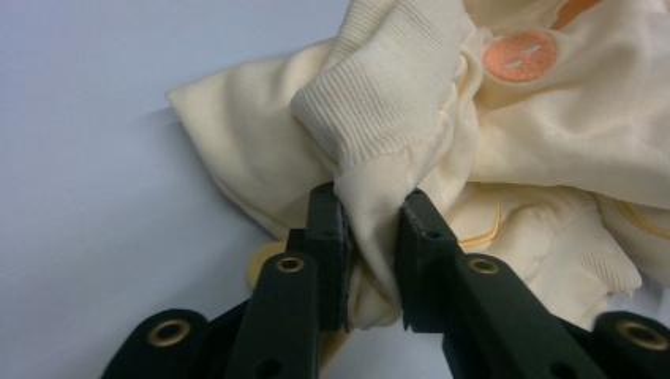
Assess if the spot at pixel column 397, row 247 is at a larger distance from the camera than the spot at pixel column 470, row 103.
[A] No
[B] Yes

A

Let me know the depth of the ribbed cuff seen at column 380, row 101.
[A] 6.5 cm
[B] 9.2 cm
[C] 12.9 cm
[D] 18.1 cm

B

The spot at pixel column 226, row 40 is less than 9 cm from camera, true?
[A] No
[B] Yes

A

